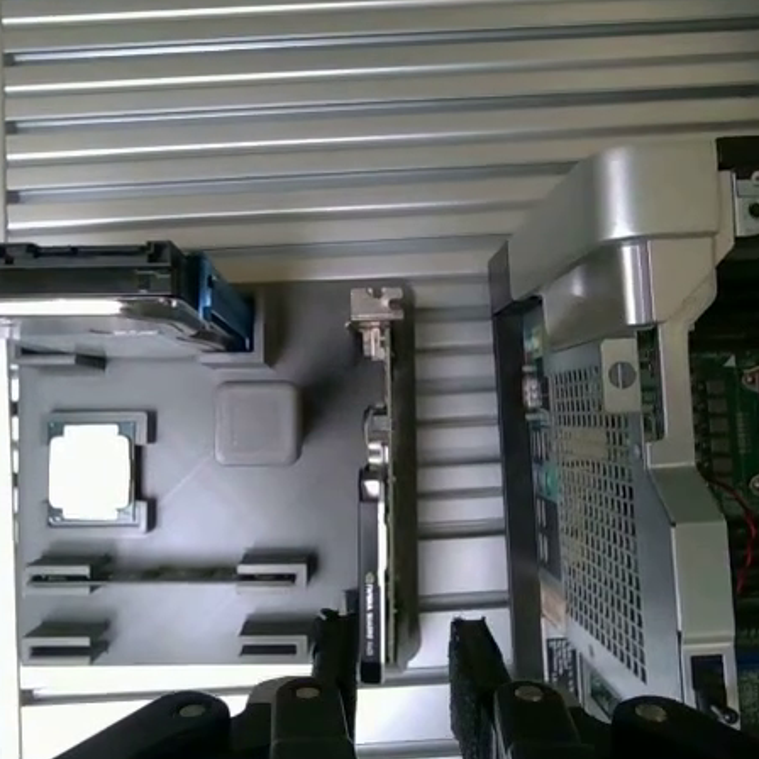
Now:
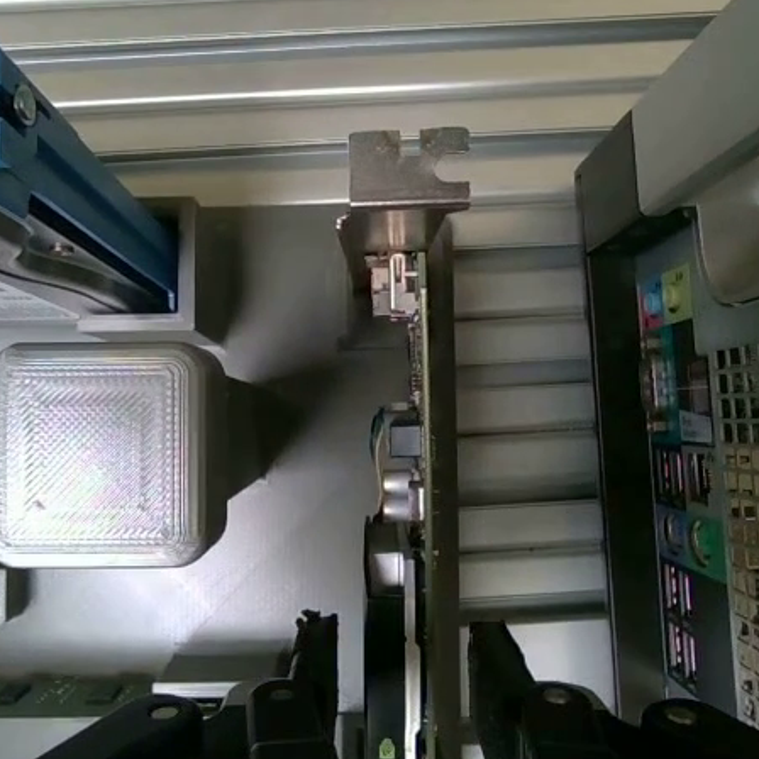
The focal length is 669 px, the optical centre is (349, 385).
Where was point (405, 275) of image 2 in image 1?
[379, 338]
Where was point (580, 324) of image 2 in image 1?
[490, 355]
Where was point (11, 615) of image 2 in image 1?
[149, 530]
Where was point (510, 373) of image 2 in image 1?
[450, 385]
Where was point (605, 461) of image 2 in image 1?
[503, 438]
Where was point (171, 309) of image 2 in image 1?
[248, 349]
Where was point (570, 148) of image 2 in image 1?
[488, 244]
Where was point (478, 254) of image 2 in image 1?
[432, 311]
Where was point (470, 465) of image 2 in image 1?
[424, 441]
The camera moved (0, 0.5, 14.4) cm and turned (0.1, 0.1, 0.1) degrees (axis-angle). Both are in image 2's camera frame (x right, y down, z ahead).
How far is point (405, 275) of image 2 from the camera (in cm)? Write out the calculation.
In image 1: (379, 338)
Lens distortion: small
With the camera's turn undone = (379, 338) rotated by (-0.1, -0.1, -0.1) degrees = (378, 339)
Parallax in y = 339 - 275 = 64 px
Pixels from centre = 339 - 385 = -46 px
Depth = (focal length * move down - pixels from centre * move ahead) / parallax = (669 * 0.5 - (-46) * 14.4) / 64 = (334.5 - (-662.4)) / 64 = 996.9 / 64 = 15.6 cm
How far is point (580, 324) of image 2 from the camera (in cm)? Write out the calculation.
In image 1: (490, 355)
Lens distortion: small
With the camera's turn undone = (490, 355) rotated by (-0.1, -0.1, -0.1) degrees = (489, 356)
Parallax in x = 489 - 580 = -91 px
Pixels from centre = 489 - 349 = 140 px
Depth = (focal length * move right - pixels from centre * move ahead) / parallax = (669 * 0 - 140 * 14.4) / (-91) = (0 - 2016) / (-91) = -2016 / (-91) = 22.2 cm
